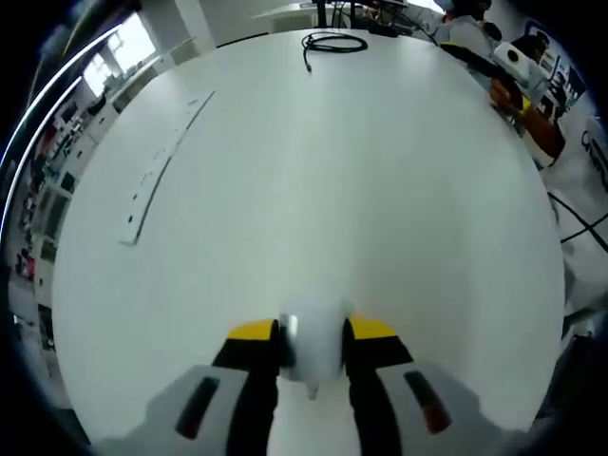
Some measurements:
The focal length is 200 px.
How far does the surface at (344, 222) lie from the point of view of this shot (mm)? Approx. 153 mm.
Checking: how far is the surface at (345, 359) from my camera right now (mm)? Approx. 86 mm.
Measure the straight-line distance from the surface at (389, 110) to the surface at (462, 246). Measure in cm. Approx. 17.6 cm.
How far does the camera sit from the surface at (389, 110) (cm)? Approx. 20.1 cm.
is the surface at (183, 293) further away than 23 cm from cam No.
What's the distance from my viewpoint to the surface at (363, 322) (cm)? Approx. 9.4 cm.
